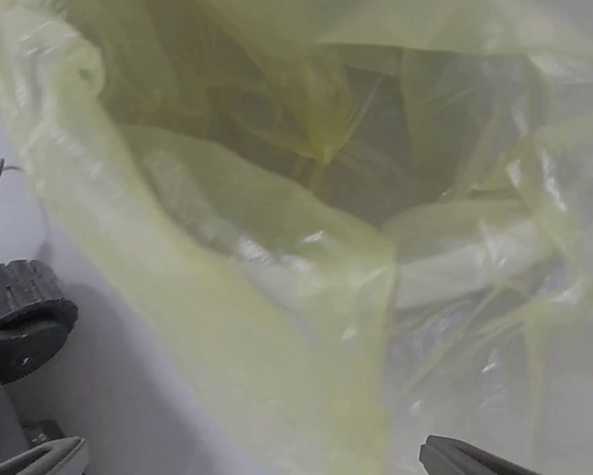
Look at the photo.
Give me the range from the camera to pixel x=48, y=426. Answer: 26 centimeters.
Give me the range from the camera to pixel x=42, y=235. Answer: 36 centimeters.
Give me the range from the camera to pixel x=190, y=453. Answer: 31 centimeters.
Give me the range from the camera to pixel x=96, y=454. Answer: 31 centimeters.
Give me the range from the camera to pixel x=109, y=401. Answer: 32 centimeters.
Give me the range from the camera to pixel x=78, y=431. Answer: 32 centimeters.
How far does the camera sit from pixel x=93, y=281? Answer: 34 centimeters.
